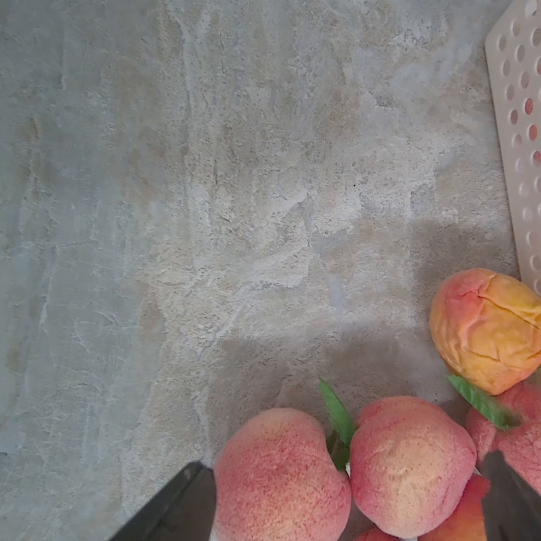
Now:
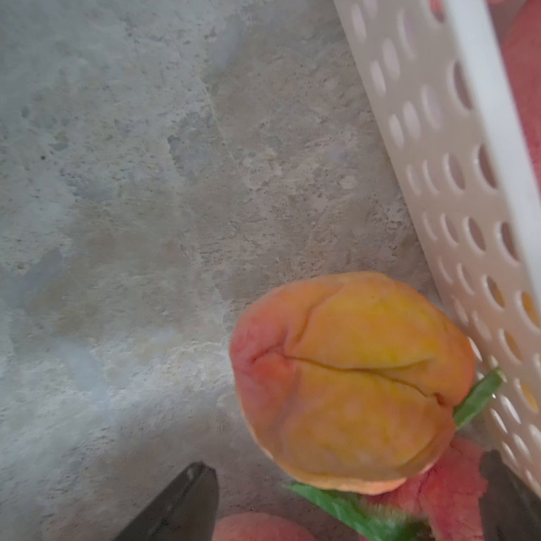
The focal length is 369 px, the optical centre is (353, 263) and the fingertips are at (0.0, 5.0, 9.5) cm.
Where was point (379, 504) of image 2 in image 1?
[494, 398]
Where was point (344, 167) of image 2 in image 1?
[488, 228]
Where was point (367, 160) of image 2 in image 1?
[499, 227]
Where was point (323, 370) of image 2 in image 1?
[495, 304]
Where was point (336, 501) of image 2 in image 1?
[473, 389]
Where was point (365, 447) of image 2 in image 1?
[511, 344]
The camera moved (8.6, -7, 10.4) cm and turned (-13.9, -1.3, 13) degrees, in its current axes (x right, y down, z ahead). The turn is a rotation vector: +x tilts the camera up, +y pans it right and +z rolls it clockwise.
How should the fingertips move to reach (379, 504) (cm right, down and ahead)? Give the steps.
In image 1: (494, 398)
Lens distortion: small
Without the rotation = (494, 398) rotated by (13.9, 1.3, -13) degrees = (513, 271)
Parallax in y = 271 - 504 = -233 px
Pixels from centre = 271 - 263 = 8 px
Depth = (focal length · move down - pixels from centre · move ahead) / parallax = (369 · (-7) - 8 · 10.4) / (-233) = (-2583 - 83.2) / (-233) = -2666.2 / (-233) = 11.4 cm
Right of the camera ≈ 0.8 cm
Down from the camera ≈ 7.0 cm
Offset = (right, down, depth) - fingertips = (0.8, 7.0, 11.4) - (0.0, 5.0, 9.5) = (0.8, 2.0, 1.9) cm
Between the fingers? no
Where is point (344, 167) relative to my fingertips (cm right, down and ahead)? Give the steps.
In image 1: (488, 228)
Lens distortion: small
Without the rotation = (488, 228) rotated by (13.9, 1.3, -13) degrees = (484, 100)
Parallax in x = 484 - 344 = 140 px
Pixels from centre = 484 - 353 = 131 px
Depth = (focal length · move right - pixels from centre · move ahead) / parallax = (369 · 8.6 - 131 · 10.4) / 140 = (3173.4 - 1362.4) / 140 = 1811 / 140 = 12.9 cm
Right of the camera ≈ -0.3 cm
Down from the camera ≈ -3.1 cm
Offset = (right, down, depth) - fingertips = (-0.3, -3.1, 12.9) - (0.0, 5.0, 9.5) = (-0.3, -8.1, 3.4) cm
Between the fingers? no
